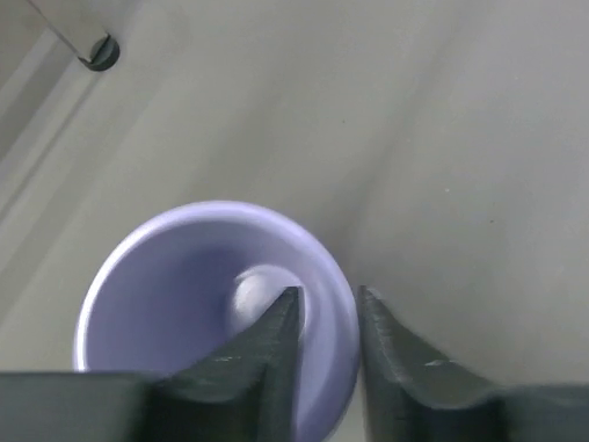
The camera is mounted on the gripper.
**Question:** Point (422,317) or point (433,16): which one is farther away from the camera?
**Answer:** point (433,16)

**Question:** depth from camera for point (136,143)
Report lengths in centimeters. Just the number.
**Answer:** 26.4

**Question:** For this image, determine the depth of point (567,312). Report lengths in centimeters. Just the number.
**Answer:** 21.2

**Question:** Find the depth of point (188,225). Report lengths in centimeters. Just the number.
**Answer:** 13.6

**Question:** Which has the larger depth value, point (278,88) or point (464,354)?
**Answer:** point (278,88)

